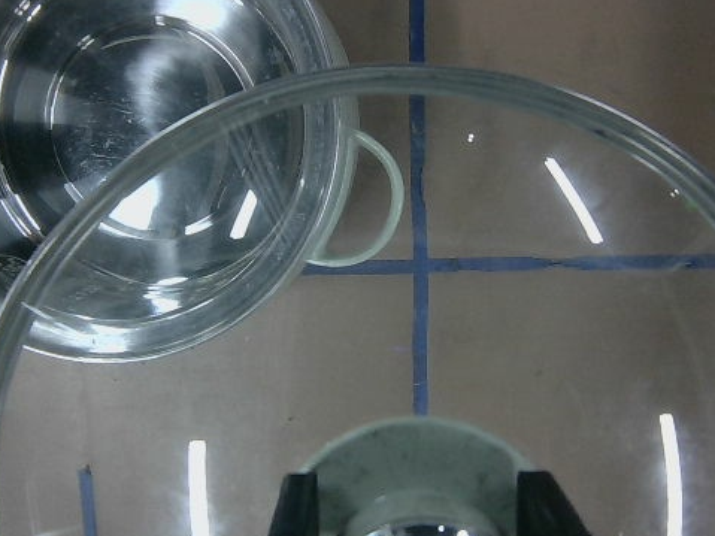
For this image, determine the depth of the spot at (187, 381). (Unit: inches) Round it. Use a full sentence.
Seen from the camera, the spot at (187, 381) lies at a depth of 20 in.
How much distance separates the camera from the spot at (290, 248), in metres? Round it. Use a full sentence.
The spot at (290, 248) sits 0.35 m from the camera.
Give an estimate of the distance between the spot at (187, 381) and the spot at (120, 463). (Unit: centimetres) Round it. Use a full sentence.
The segment joining the spot at (187, 381) and the spot at (120, 463) has a length of 8 cm.
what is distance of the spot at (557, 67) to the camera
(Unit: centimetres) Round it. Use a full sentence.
The distance from the camera to the spot at (557, 67) is 45 cm.
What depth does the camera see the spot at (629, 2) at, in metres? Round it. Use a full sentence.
Looking through the camera, the spot at (629, 2) is about 0.44 m away.
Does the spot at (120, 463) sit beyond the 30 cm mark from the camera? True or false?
true
